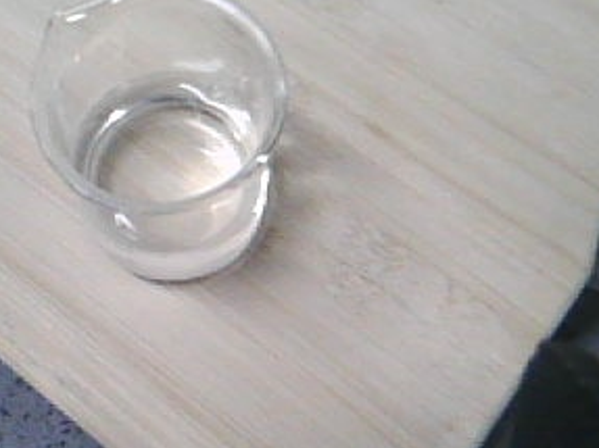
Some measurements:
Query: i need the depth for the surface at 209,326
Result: 0.237 m or so.
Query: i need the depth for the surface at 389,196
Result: 0.250 m or so.
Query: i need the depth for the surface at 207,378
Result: 0.233 m or so.
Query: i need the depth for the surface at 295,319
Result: 0.238 m or so.
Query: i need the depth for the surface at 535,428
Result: 0.117 m or so.
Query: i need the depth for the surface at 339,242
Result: 0.245 m or so.
